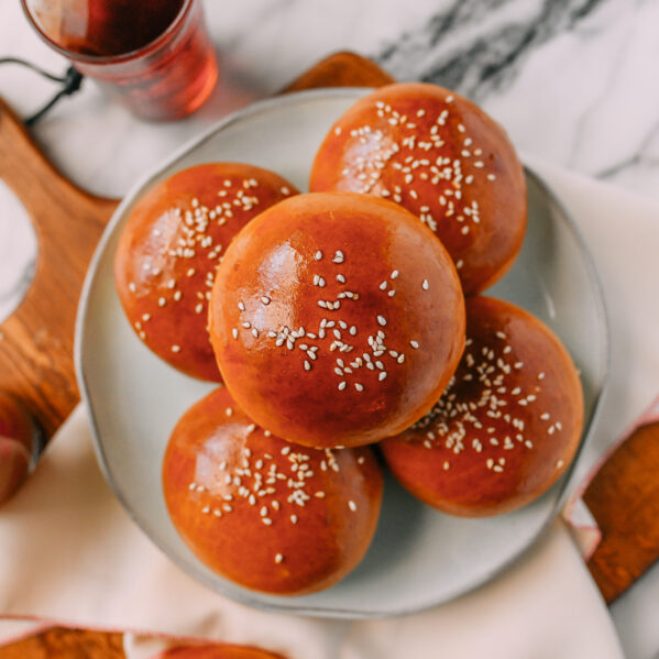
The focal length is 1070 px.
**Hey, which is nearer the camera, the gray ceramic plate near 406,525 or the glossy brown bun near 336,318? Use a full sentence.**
In the comparison between the gray ceramic plate near 406,525 and the glossy brown bun near 336,318, the closer to the camera is the glossy brown bun.

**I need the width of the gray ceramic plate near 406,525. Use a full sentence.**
The width across the gray ceramic plate near 406,525 works out to 24.9 cm.

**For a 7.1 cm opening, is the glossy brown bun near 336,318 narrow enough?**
no

